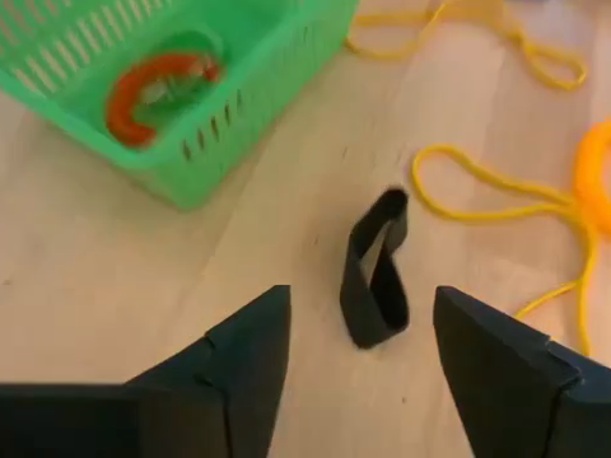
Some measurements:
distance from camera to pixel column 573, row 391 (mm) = 56
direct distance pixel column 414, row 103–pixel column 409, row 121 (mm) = 12
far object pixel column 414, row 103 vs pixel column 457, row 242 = pixel column 414, row 103
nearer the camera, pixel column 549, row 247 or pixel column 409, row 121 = pixel column 549, row 247
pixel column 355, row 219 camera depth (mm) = 172
